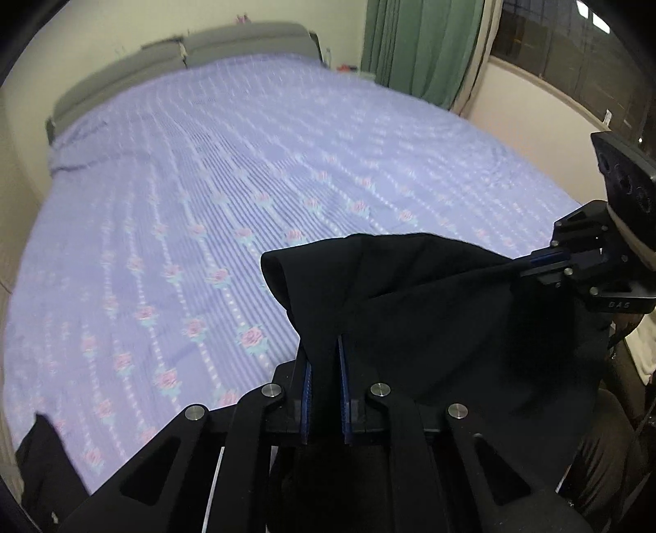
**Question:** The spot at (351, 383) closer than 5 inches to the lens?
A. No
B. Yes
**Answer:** B

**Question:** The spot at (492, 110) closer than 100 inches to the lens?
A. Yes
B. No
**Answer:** A

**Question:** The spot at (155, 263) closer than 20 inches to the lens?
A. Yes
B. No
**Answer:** A

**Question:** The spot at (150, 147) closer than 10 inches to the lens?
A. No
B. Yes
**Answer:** A

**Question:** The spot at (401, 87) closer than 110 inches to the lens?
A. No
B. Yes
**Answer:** B

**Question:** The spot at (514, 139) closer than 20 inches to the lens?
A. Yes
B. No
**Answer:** B

